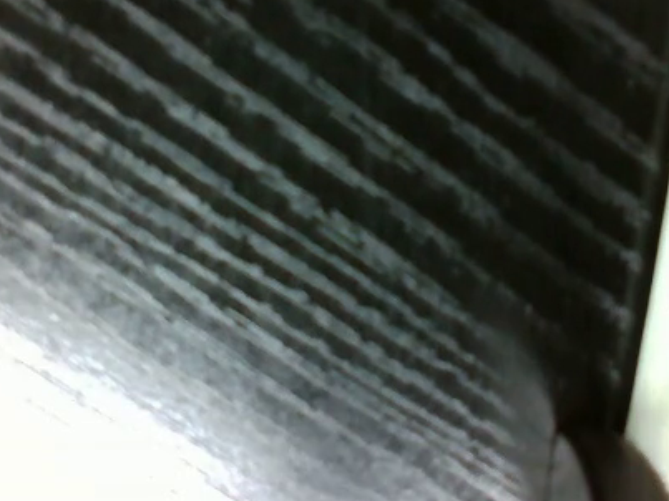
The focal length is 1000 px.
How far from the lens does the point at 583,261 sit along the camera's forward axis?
107mm

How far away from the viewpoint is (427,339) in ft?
0.36

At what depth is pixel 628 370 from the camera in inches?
4.42

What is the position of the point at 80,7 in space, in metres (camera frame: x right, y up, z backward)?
(-0.024, 0.023, -0.094)

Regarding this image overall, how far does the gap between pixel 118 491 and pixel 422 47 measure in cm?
6.0

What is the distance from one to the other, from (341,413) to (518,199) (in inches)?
1.25

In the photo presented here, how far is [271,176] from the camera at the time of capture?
101mm

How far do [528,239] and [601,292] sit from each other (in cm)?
1.0

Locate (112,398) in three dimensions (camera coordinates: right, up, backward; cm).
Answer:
(-2.5, -1.6, -11.0)

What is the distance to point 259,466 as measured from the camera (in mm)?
115

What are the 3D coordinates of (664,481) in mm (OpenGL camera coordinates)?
(36, -26, -115)

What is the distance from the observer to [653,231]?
0.11 m

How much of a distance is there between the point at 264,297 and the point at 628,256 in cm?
3.8

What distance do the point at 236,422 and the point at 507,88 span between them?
4.7 centimetres

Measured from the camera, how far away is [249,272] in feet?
0.35

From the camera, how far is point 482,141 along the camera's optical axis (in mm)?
101

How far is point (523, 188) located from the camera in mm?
103
